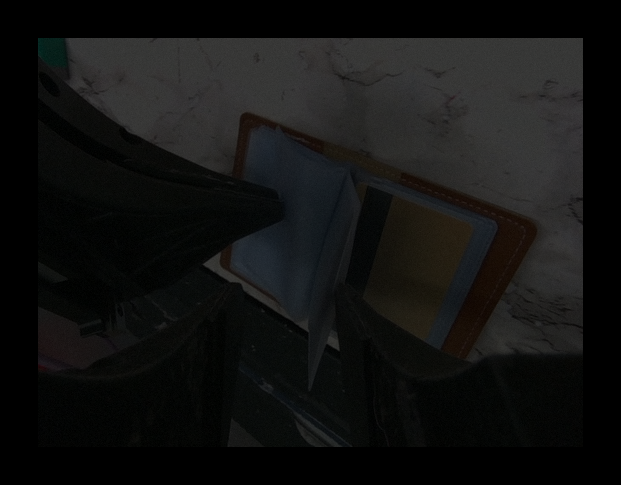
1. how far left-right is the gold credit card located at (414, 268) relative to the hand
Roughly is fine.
right: 59 mm
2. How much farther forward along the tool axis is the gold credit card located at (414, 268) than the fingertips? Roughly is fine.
22 mm
